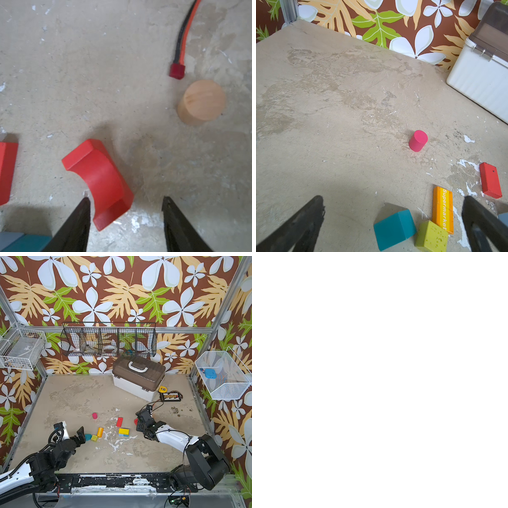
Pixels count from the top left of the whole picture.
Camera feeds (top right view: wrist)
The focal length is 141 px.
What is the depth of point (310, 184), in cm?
20.6
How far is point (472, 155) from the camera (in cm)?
32.5
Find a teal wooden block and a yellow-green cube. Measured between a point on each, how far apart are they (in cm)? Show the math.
Teal wooden block: pixel (394, 229), depth ≈ 18.2 cm
Yellow-green cube: pixel (431, 236), depth ≈ 18.1 cm
Gap across the image ≈ 4.8 cm
Depth gap = 18.2 − 18.1 = 0.1 cm
Total distance = √(gap across the image² + depth gap²) = √(4.8² + 0.1²) = 4.8 cm
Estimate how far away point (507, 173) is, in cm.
32.1
